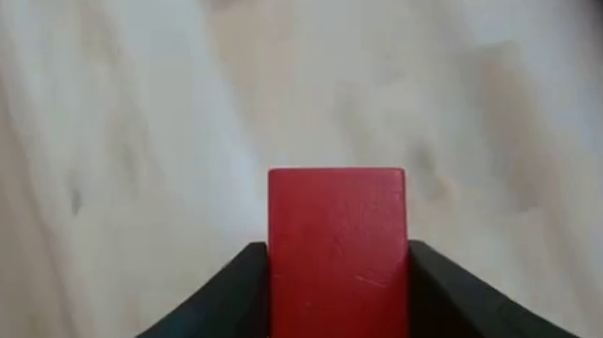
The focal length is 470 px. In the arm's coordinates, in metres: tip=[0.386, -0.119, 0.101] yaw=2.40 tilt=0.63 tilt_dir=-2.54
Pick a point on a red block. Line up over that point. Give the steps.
Red block: at (337, 254)
Going straight down, the gripper lands at: (328, 264)
Offset right in the picture ≈ -0.002 m
Offset up in the picture ≈ 0.001 m
Picture right, in the arm's axes = (cos(yaw), sin(yaw)) = (cos(2.40), sin(2.40)) = (-0.737, 0.675)
Picture up, in the arm's axes = (-sin(yaw), cos(yaw)) = (-0.675, -0.737)
Move = offset right · picture right + offset up · picture up = -0.002 · (-0.737, 0.675) + 0.001 · (-0.675, -0.737) = (0.001, -0.002) m
New position = tip + move = (0.386, -0.119) + (0.001, -0.002) = (0.387, -0.121) m
Distance to move = √(0.001² + (-0.002)²) = 0.002 m
Lined up before moving (within 0.02 m)? 0.002 < 0.02, so yes
